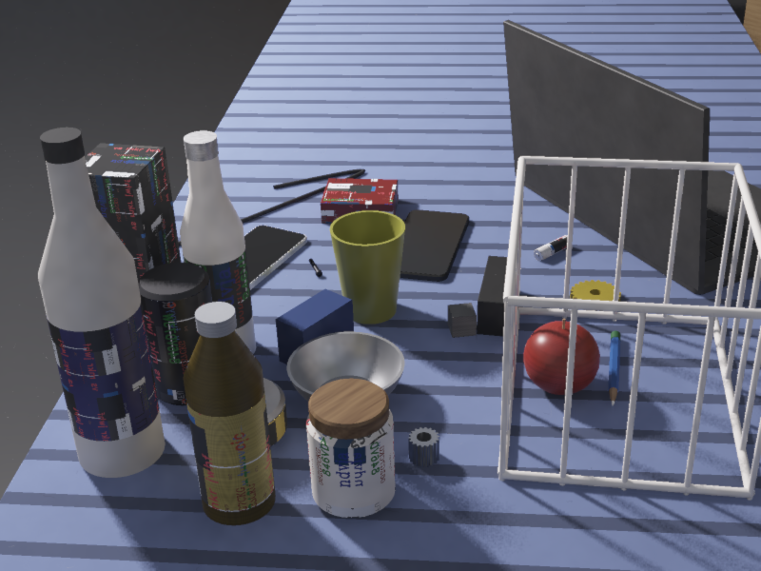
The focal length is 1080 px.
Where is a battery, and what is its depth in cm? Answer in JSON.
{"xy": [551, 248], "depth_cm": 123.2}
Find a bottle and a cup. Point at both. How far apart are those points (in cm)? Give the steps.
Bottle: at (96, 323), depth ~ 85.3 cm
Cup: at (369, 263), depth ~ 108.1 cm
Difference across the image ~ 21.9 cm
Depth difference = 108.1 - 85.3 = 22.8 cm
Total distance = sqrt(difference across the image**2 + depth difference**2) = sqrt(21.9**2 + 22.8**2) = 31.6 cm
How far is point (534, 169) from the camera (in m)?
1.36
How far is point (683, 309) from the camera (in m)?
0.80
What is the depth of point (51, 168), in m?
0.81
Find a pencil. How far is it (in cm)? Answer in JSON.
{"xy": [614, 365], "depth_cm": 103.5}
